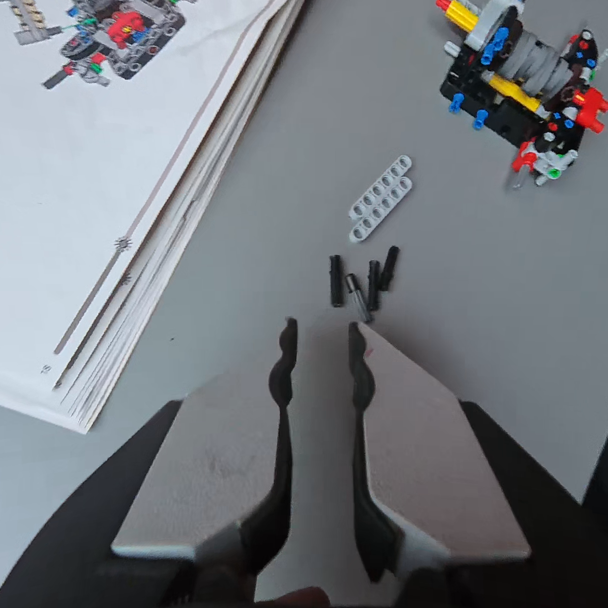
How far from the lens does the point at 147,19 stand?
0.195 m

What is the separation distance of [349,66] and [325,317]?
0.450 ft

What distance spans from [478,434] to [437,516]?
0.079ft

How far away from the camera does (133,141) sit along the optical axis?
18.0 cm

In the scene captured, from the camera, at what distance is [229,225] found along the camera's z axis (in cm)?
18.7

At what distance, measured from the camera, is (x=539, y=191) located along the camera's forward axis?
240 mm

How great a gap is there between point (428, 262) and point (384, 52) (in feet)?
0.392

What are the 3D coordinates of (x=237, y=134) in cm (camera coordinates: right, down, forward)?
(-2.9, -7.4, 19.9)

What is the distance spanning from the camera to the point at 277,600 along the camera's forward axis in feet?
0.464

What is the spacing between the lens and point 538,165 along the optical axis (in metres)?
0.226

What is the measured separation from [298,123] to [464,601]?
207 mm

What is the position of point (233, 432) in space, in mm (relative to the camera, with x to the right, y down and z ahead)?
(-15, 28, 84)

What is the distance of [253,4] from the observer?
204 mm

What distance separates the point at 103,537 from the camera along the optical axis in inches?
2.45

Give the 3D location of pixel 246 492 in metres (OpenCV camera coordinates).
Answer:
(-0.010, 0.035, 0.069)

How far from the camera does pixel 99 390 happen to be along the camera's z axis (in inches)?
6.00

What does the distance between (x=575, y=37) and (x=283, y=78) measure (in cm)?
18.2
